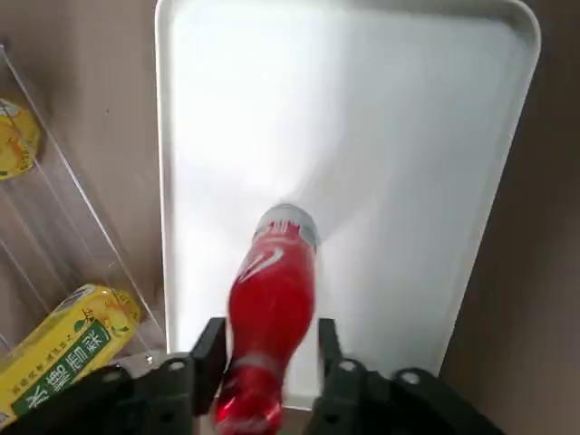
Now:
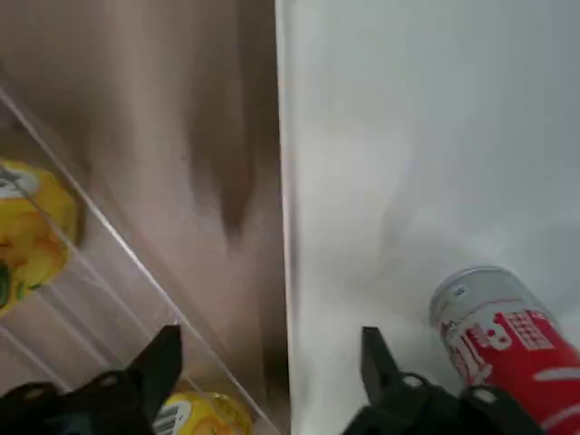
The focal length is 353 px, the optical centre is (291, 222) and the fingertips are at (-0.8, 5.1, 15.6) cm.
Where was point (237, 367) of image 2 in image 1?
[135, 269]
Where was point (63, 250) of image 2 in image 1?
[26, 157]
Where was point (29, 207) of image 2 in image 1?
[8, 121]
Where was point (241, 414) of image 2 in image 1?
[132, 304]
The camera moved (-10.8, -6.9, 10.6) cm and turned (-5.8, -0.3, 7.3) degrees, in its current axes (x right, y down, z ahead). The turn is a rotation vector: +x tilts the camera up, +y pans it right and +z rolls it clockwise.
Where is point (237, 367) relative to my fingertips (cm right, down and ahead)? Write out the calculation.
Match in image 1: (135, 269)
Lens distortion: small
Without the rotation = (135, 269) rotated by (5.8, 0.3, -7.3) degrees = (144, 252)
Disparity in y = 252 - 367 = -115 px
Pixels from centre = 252 - 222 = 30 px
Depth = (focal length * move down - pixels from centre * move ahead) / disparity = (353 * (-6.9) - 30 * 10.6) / (-115) = (-2435.7 - 318) / (-115) = -2753.7 / (-115) = 23.9 cm
Right of the camera = (x - centre x) * depth / focal length = (237 - 291) * 23.9 / 353 = -3.7 cm
Down from the camera = (y - centre y) * depth / focal length = (367 - 222) * 23.9 / 353 = 9.8 cm
From the fingertips = (right, down, depth) - fingertips = (-3.7, 9.8, 23.9) - (-0.8, 5.1, 15.6) = (-2.9, 4.7, 8.3) cm
Between the fingers? no
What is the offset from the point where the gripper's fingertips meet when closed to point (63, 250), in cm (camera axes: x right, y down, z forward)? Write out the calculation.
Match in image 1: (26, 157)
Lens distortion: small
Without the rotation = (26, 157) rotated by (5.8, 0.3, -7.3) degrees = (15, 155)
Disparity in y = 155 - 250 = -95 px
Pixels from centre = 155 - 222 = -67 px
Depth = (focal length * move down - pixels from centre * move ahead) / disparity = (353 * (-6.9) - (-67) * 10.6) / (-95) = (-2435.7 - (-710.2)) / (-95) = -1725.5 / (-95) = 18.2 cm
Right of the camera ~ -11.9 cm
Down from the camera ~ 1.5 cm
From the fingertips = (right, down, depth) - fingertips = (-11.9, 1.5, 18.2) - (-0.8, 5.1, 15.6) = (-11.1, -3.6, 2.6) cm
Between the fingers? no
